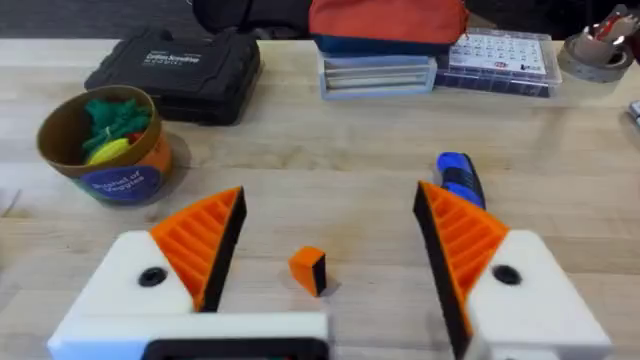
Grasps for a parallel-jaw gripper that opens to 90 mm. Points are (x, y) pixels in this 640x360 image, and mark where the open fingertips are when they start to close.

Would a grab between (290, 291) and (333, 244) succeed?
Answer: Yes

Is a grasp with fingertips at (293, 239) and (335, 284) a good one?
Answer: Yes

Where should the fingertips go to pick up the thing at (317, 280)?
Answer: [[294, 282], [326, 249]]

